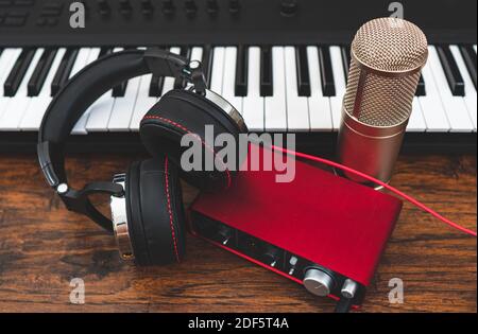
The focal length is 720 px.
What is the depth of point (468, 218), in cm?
70.2
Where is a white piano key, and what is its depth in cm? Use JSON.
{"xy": [448, 99], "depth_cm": 74.7}
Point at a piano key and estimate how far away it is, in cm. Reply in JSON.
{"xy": [86, 115], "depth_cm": 74.6}
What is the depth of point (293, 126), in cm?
72.8
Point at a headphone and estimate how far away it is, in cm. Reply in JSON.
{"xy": [158, 135], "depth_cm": 62.1}
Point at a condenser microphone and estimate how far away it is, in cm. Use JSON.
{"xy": [379, 94], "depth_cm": 62.7}
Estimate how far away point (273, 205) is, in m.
0.67
